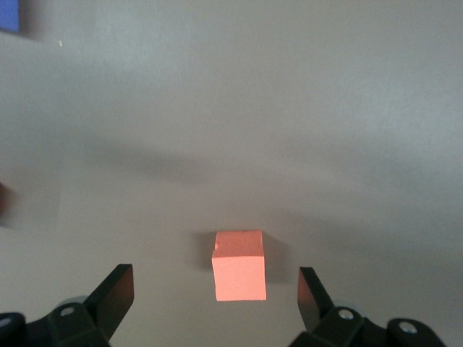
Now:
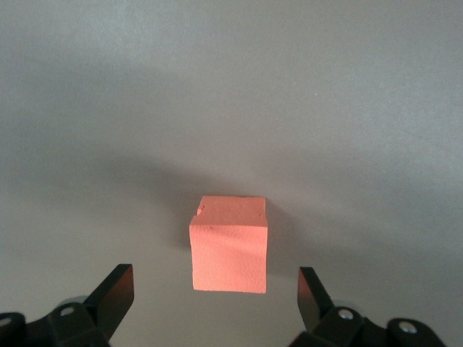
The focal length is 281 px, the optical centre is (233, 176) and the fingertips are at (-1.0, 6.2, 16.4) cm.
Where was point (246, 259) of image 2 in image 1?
[251, 278]
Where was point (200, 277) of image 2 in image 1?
[220, 292]
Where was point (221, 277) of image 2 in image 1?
[235, 291]
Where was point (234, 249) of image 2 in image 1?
[243, 272]
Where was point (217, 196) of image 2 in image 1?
[227, 232]
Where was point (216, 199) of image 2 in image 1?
[227, 235]
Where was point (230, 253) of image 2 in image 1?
[240, 275]
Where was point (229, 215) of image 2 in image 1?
[237, 248]
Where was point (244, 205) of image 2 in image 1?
[247, 239]
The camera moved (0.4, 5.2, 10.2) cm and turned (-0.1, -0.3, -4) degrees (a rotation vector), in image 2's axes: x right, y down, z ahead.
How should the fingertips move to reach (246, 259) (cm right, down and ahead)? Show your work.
In image 1: (251, 278)
Lens distortion: small
Corrected for the turn = (251, 278) rotated by (0.1, 0.3, 4) degrees = (245, 279)
Disparity in y = 279 - 259 = 20 px
Pixels from centre = 279 - 176 = 103 px
Depth = (focal length * move down - pixels from centre * move ahead) / disparity = (281 * 5.2 - 103 * 10.2) / 20 = (1461.2 - 1050.6) / 20 = 410.6 / 20 = 20.5 cm
Right of the camera = (x - centre x) * depth / focal length = (246 - 233) * 20.5 / 281 = 0.9 cm
Down from the camera = (y - centre y) * depth / focal length = (259 - 176) * 20.5 / 281 = 6.1 cm
Offset = (right, down, depth) - fingertips = (0.9, 6.1, 20.5) - (-1.0, 6.2, 16.4) = (1.9, -0.1, 4.1) cm
Is that point where the fingertips would close? no
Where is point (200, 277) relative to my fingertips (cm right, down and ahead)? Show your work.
In image 1: (220, 292)
Lens distortion: small, but the parallax is too slight for a reliable depth
Estimated depth: about 22.1 cm
Right of the camera = (x - centre x) * depth / focal length = (200 - 233) * 22.1 / 281 = -2.6 cm
Down from the camera = (y - centre y) * depth / focal length = (277 - 176) * 22.1 / 281 = 7.9 cm
Offset = (right, down, depth) - fingertips = (-2.6, 7.9, 22.1) - (-1.0, 6.2, 16.4) = (-1.6, 1.7, 5.7) cm
Is that point where the fingertips would close? no
